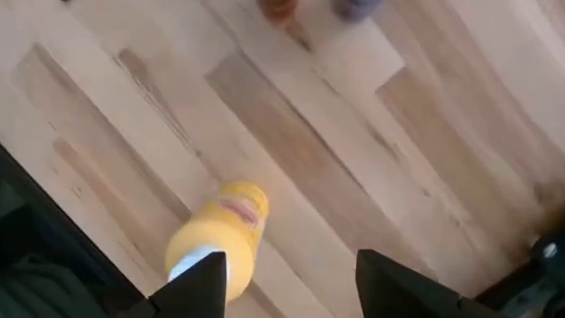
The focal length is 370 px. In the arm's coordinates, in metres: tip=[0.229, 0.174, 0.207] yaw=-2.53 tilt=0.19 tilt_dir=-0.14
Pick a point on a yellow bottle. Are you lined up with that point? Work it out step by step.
Yellow bottle: at (225, 226)
Spot straight below the gripper: (311, 163)
Gap right in the image ≈ -0.043 m
Gap up in the image ≈ -0.016 m
Image right, in the arm's axes = (cos(yaw), sin(yaw)) = (cos(-2.53), sin(-2.53)) = (-0.819, -0.574)
Image up, in the arm's axes = (-sin(yaw), cos(yaw)) = (0.574, -0.819)
Move = gap right × image right + gap up × image up = -0.043 × (-0.819, -0.574) + (-0.016) × (0.574, -0.819) = (0.026, 0.038) m
New position = tip + move = (0.229, 0.174) + (0.026, 0.038) = (0.255, 0.212) m
Distance to move = √(0.026² + 0.038²) = 0.046 m
Lined up (within 0.02 m)? 0.046 ≥ 0.02, so no
